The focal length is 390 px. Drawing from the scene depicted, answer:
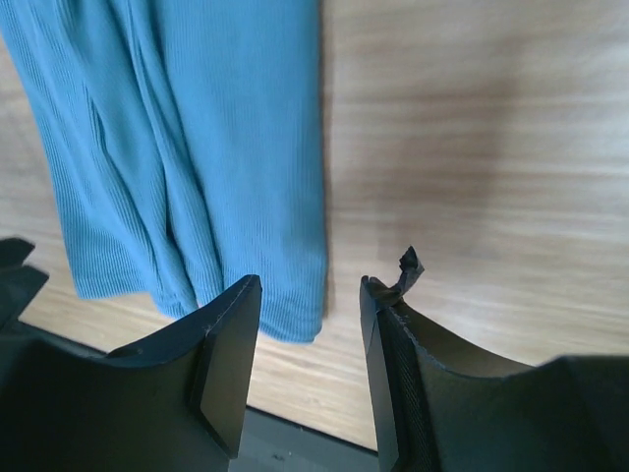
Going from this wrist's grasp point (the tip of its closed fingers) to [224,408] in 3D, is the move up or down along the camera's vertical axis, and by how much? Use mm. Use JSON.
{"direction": "down", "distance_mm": 24}

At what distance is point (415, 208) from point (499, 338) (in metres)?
0.066

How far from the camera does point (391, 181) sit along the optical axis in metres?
0.142

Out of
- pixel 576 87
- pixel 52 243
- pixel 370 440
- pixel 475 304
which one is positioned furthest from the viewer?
pixel 52 243

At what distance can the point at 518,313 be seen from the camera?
5.78 inches

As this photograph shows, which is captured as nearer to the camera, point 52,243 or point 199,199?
point 199,199

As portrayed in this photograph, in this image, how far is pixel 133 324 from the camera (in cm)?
29.7

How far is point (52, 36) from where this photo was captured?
0.528 ft

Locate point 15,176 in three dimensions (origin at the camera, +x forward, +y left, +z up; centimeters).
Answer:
(26.2, 20.7, 4.0)

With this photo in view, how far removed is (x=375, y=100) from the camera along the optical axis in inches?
5.11

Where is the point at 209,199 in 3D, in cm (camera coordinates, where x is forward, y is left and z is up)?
(18.3, 5.0, 1.7)

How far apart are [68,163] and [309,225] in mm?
145

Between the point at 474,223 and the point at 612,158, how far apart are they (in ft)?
0.143

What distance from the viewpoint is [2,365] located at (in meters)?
0.033

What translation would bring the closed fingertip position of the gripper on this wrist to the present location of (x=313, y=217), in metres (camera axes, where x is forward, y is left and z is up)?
(0.011, -0.002, 0.025)

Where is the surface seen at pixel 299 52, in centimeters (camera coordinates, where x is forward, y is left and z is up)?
(13.1, 0.6, 6.3)

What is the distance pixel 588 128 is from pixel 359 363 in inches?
5.80

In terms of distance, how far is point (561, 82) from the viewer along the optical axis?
105 millimetres

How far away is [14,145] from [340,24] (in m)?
0.233

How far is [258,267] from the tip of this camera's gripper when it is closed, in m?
0.047

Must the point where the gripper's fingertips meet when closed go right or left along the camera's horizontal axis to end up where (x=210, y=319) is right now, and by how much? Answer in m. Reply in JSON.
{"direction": "left", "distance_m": 0.023}

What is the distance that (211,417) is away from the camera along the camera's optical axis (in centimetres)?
8.1

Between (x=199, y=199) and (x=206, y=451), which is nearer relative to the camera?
(x=206, y=451)

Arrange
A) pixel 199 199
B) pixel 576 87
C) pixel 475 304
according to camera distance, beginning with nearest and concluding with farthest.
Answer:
pixel 576 87 → pixel 475 304 → pixel 199 199

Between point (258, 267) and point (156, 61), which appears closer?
point (156, 61)

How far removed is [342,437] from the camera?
0.248 meters
